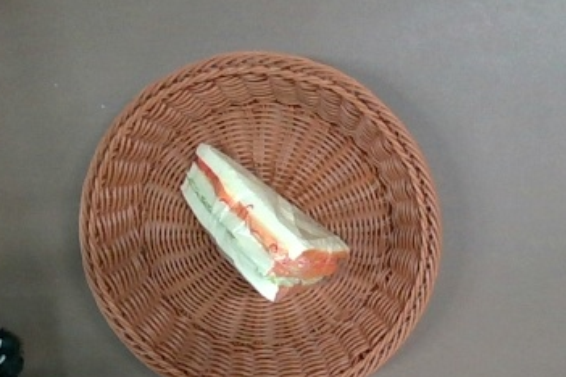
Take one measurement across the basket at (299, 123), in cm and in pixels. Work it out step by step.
True size ≈ 28.8 cm
Edge pixels: (81, 229), (439, 229)
Size in the image = 439 − 81 = 358 px
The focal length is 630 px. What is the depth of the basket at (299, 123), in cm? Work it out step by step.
Distance from the camera = focal length × true size / size in the image = 630 × 28.8 / 358 = 50.7 cm
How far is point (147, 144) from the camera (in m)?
0.52
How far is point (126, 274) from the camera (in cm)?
53.5
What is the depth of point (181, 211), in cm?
54.2
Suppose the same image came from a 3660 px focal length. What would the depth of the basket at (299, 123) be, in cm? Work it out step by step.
Distance from the camera = focal length × true size / size in the image = 3660 × 28.8 / 358 = 294.4 cm
